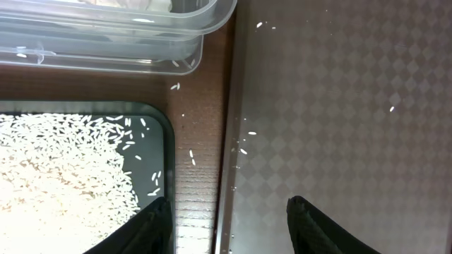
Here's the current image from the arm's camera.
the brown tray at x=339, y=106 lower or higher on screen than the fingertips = higher
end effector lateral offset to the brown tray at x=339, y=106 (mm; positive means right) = 110
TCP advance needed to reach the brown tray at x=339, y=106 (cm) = 14.1
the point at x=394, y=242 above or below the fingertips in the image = below
